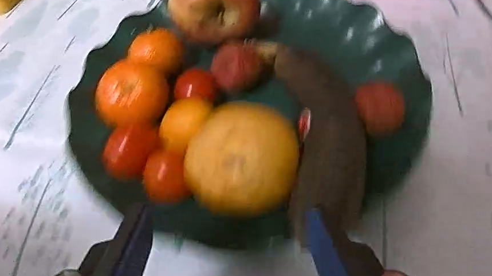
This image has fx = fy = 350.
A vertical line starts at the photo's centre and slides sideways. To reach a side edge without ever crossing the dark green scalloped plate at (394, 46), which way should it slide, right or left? left
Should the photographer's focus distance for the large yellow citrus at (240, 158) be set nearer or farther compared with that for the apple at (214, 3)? nearer
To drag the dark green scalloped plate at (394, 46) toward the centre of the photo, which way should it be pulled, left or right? left
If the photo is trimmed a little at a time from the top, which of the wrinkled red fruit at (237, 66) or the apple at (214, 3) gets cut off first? the apple
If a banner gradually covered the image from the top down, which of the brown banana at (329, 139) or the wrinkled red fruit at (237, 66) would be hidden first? the wrinkled red fruit
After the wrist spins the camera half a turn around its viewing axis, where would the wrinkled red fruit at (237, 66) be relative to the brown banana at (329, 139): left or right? right
